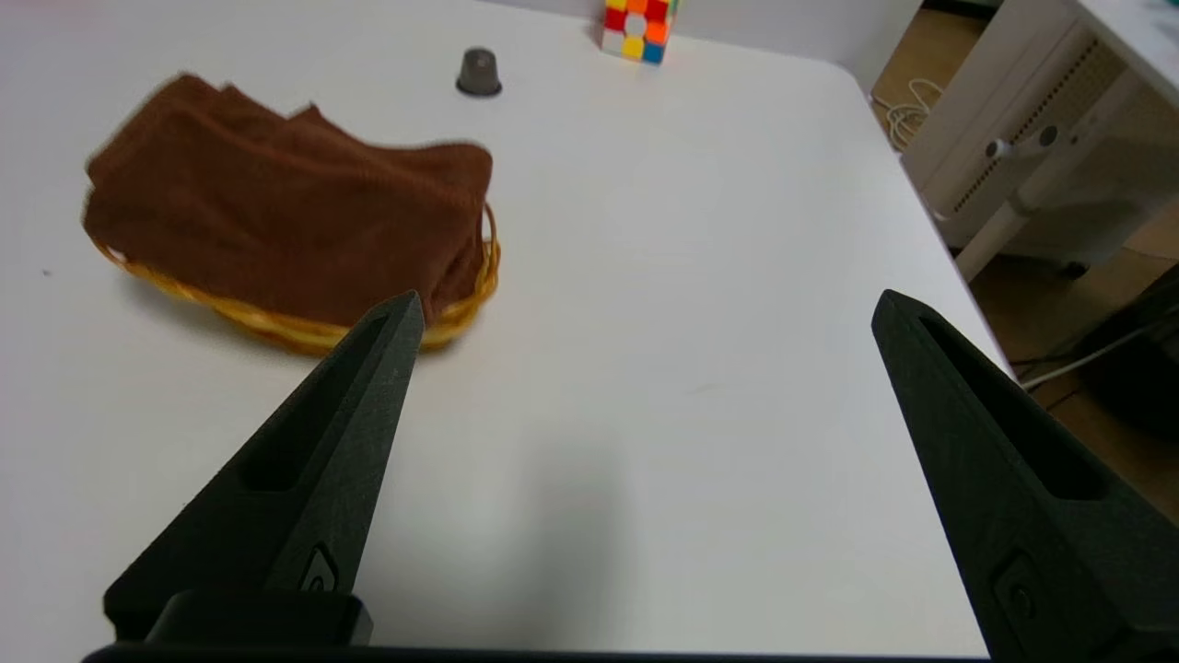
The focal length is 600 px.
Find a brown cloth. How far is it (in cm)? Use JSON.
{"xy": [286, 203], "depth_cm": 23.7}
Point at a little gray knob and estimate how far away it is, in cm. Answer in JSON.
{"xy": [479, 72], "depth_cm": 43.8}
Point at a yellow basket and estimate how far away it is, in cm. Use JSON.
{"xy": [304, 333], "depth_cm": 25.3}
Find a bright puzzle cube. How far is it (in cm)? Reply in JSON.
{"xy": [638, 29], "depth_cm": 49.1}
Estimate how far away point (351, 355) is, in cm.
9.7
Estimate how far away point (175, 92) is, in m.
0.247
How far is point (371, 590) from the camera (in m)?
0.222
